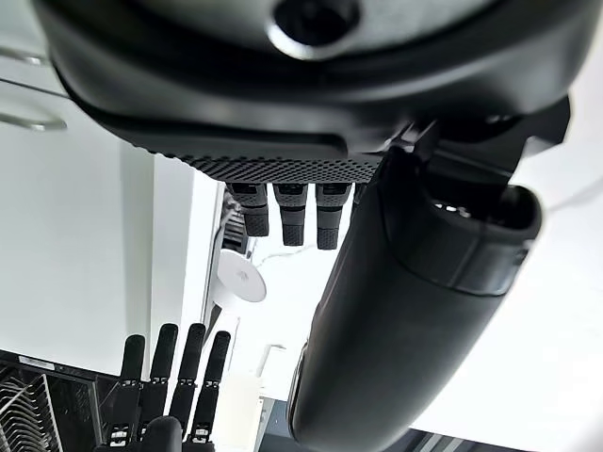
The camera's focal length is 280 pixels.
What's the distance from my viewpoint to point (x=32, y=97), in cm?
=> 28.7
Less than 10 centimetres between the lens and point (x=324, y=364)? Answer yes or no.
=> yes
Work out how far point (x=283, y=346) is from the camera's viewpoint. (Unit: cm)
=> 111.5
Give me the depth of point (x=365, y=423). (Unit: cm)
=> 8.7
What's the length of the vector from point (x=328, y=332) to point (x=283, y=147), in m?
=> 0.050
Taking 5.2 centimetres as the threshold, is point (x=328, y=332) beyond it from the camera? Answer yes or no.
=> yes
